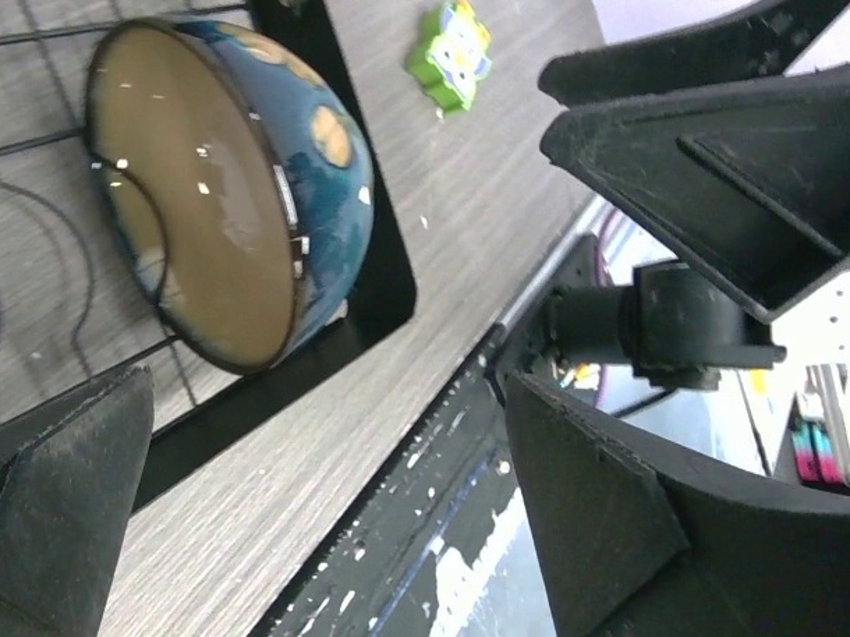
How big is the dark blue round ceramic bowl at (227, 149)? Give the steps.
Real size ≈ 10.3 cm
Edges: (162, 18), (309, 338)
Size in pixels = √((309 - 162)² + (338 - 18)²) = 352 px
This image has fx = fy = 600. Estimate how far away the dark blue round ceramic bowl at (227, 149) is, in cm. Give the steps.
Distance from the camera = focal length × real size / size in pixels = 600 × 10.3 / 352 = 17.6 cm
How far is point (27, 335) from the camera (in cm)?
23.7
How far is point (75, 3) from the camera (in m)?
0.254
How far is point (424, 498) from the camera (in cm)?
38.7
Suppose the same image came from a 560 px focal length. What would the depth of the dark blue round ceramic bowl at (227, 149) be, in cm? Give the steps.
Distance from the camera = focal length × real size / size in pixels = 560 × 10.3 / 352 = 16.4 cm
